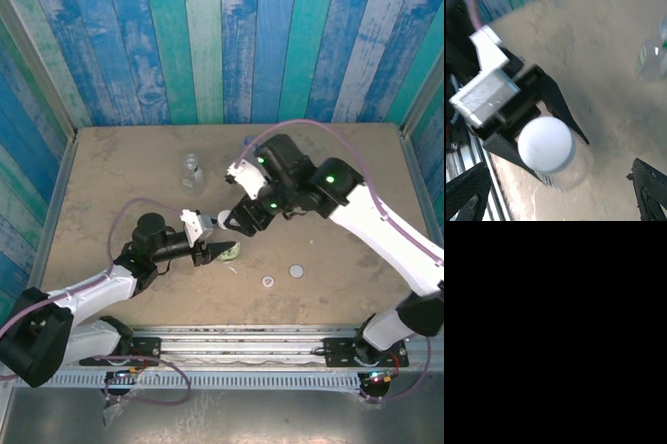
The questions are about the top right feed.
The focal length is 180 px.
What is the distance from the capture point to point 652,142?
373 millimetres

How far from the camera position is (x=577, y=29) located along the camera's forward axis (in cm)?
51.7

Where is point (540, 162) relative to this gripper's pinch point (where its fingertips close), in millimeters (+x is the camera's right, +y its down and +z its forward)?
(-13, 2, 23)

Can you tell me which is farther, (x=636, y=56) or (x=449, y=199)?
(x=636, y=56)

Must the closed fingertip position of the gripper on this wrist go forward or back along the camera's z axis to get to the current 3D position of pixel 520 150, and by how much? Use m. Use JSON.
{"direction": "forward", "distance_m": 0.028}

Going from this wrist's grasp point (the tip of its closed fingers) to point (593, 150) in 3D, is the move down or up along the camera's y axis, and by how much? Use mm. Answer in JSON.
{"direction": "down", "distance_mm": 53}

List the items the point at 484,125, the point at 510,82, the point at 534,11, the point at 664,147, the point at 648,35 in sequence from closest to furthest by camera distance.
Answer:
the point at 510,82 < the point at 484,125 < the point at 664,147 < the point at 648,35 < the point at 534,11

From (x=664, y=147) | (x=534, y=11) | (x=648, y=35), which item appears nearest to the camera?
(x=664, y=147)

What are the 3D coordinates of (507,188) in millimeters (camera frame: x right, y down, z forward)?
(-105, 167, 388)

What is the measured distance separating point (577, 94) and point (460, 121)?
30.2 cm

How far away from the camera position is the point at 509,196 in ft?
1.251

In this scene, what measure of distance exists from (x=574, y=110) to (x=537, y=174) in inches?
10.40

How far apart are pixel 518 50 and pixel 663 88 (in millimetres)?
394

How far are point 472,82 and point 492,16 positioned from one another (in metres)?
0.622

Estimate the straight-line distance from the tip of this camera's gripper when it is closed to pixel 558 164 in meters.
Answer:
0.023

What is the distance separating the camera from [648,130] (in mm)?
383

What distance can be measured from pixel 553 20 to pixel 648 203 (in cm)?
56.3

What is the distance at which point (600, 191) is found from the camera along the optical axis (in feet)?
1.168

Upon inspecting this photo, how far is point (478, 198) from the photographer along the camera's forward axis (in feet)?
0.279

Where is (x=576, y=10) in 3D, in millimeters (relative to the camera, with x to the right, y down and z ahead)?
(60, -306, 546)

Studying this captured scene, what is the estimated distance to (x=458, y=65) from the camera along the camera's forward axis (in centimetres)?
19.7

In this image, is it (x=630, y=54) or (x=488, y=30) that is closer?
(x=488, y=30)

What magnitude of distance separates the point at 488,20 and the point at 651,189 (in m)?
0.725

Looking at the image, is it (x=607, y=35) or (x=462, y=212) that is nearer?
(x=462, y=212)

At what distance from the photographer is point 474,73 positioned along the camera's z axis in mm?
210

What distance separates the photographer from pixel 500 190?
390mm

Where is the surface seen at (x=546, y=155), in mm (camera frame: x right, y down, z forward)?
(-6, 30, 120)
